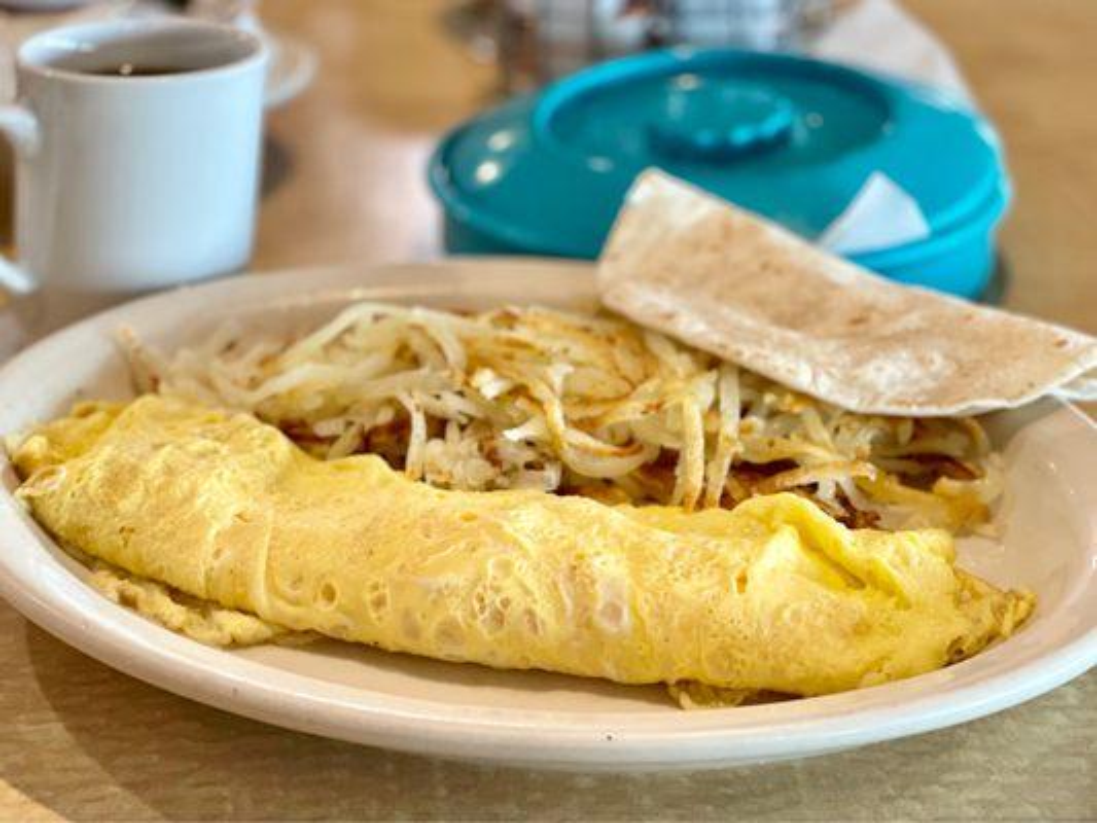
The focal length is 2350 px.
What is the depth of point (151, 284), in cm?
70.7
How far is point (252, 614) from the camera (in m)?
0.572
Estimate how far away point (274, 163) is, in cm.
92.6
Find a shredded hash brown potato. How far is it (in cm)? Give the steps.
Position in the image: (579, 414)
Edges: (122, 340), (999, 476)
Apparent size = √((999 - 122)² + (476 - 340)²) = 887 px
Real size ≈ 24.2 cm
Depth = focal length · real size / apparent size = 2350 · 24.2 / 887 = 64.1 cm
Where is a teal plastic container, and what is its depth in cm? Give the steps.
Position in the image: (725, 153)
Edges: (437, 149), (1005, 169)
Apparent size = √((1005 - 437)² + (169 - 149)²) = 568 px
Real size ≈ 18.9 cm
Depth = focal length · real size / apparent size = 2350 · 18.9 / 568 = 78.2 cm
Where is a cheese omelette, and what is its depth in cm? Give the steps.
Position in the image: (490, 560)
Edges: (21, 494), (1001, 634)
Apparent size = √((1001 - 21)² + (634 - 494)²) = 990 px
Real size ≈ 24.0 cm
Depth = focal length · real size / apparent size = 2350 · 24.0 / 990 = 57.0 cm
